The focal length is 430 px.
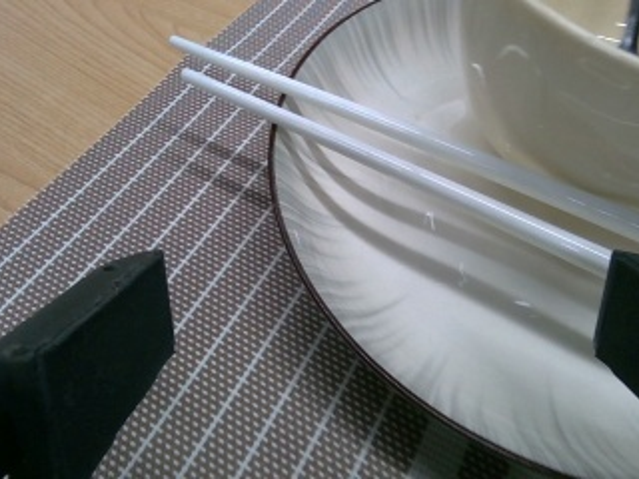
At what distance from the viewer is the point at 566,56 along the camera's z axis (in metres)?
0.085

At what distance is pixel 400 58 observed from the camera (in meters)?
0.167

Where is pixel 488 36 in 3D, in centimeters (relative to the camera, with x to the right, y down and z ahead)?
(4.1, -4.9, 10.3)

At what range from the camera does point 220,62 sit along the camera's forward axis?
0.564 ft

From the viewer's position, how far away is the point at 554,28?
8.3 centimetres

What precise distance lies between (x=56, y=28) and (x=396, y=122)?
17.2 cm

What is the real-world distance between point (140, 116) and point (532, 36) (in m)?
0.145

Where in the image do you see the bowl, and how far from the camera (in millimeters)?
[620, 90], 81 millimeters

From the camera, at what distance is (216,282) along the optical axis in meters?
0.137

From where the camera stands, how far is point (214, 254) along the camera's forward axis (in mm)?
142

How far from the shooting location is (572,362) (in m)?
0.114

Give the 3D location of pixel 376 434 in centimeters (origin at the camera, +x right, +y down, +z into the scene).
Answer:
(1.5, 5.1, 11.3)

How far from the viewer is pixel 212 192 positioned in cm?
15.5

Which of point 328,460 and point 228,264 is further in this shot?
point 228,264

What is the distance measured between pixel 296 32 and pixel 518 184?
0.135 meters

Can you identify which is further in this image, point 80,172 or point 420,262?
point 80,172

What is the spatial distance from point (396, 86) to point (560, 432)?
0.416 feet

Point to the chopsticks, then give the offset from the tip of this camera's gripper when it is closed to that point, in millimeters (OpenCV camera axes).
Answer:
(400,160), offset (13, -35, 34)

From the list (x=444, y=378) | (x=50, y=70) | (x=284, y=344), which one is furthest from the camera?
(x=50, y=70)
